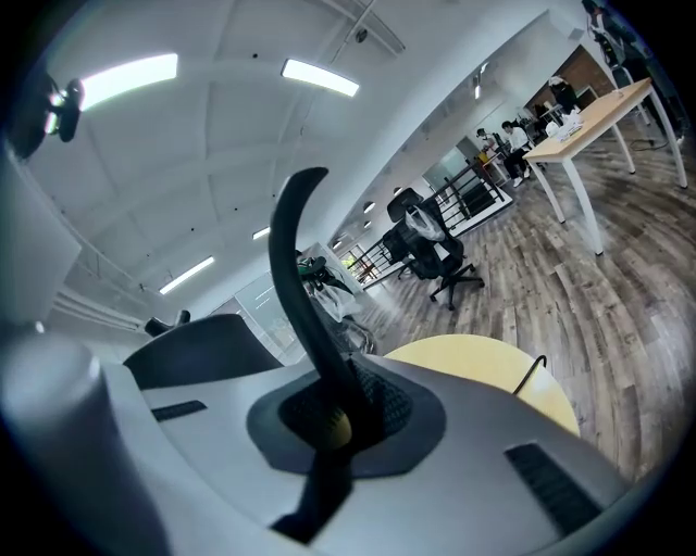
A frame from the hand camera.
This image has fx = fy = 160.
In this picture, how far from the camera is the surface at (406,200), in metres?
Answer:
1.28 m
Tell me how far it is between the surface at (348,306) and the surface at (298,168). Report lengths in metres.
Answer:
3.99 m
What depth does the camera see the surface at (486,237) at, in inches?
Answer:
79 in
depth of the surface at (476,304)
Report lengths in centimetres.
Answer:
126 cm
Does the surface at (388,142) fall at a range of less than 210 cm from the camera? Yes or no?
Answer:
No
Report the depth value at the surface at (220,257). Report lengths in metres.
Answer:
3.79 m
